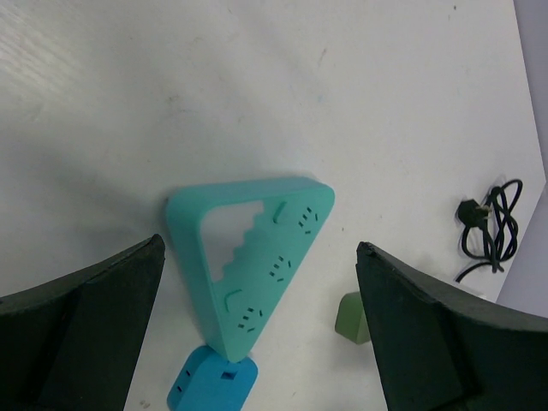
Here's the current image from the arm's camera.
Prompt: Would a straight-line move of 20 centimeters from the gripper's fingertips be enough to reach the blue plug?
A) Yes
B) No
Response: A) Yes

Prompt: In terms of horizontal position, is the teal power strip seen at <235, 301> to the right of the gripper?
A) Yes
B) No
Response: B) No

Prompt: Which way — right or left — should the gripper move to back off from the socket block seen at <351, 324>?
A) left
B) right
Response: A) left

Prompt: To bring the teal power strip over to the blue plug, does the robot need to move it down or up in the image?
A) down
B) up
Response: A) down

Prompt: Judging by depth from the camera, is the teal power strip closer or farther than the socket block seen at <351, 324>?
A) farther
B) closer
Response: B) closer

